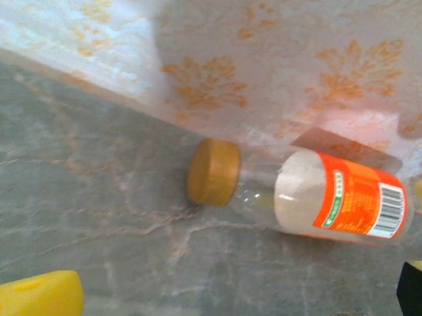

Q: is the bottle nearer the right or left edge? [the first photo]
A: right
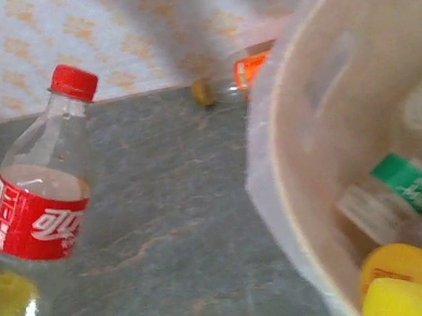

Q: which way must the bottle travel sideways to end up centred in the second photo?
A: right
